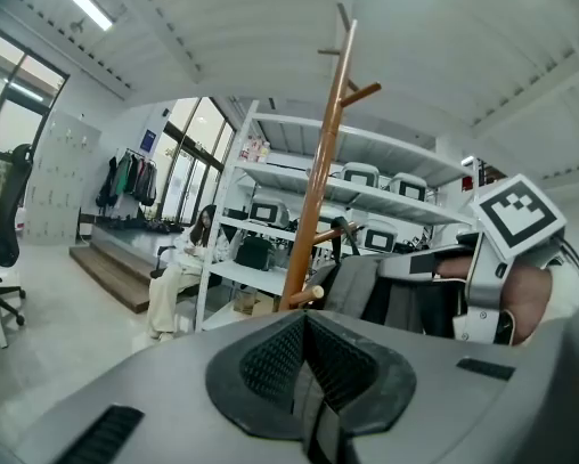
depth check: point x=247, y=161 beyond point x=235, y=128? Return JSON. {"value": false}
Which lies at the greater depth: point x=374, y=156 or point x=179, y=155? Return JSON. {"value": "point x=179, y=155"}
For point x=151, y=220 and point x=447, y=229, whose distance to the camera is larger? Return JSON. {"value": "point x=151, y=220"}
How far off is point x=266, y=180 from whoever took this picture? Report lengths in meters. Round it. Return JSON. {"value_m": 1.5}
